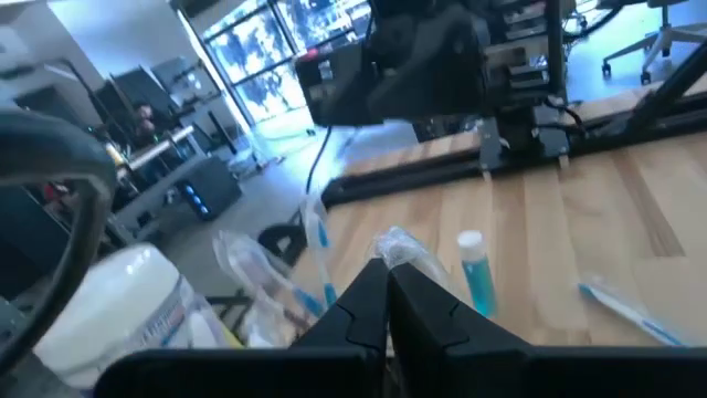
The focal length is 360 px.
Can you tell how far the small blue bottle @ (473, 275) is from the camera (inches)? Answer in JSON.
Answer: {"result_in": 13}
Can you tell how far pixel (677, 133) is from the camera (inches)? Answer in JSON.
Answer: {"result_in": 18}
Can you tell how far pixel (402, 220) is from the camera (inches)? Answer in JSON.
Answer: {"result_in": 22}
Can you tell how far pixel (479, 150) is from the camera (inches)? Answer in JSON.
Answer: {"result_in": 24}
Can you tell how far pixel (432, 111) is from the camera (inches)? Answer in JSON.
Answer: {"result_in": 8}
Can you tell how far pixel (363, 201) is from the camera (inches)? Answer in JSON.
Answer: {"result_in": 27}
